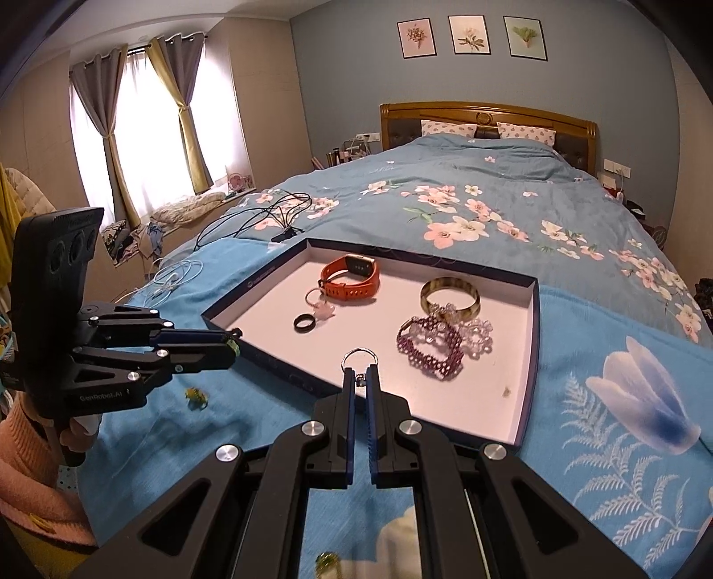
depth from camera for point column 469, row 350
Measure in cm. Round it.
Point column 469, row 350 sits about 22cm away.
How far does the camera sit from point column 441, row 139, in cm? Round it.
Approximately 158cm.
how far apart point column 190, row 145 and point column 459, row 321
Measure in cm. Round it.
Close to 268cm.
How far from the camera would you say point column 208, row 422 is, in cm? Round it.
I'd estimate 19cm.
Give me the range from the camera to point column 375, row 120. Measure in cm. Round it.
Its depth is about 207cm.
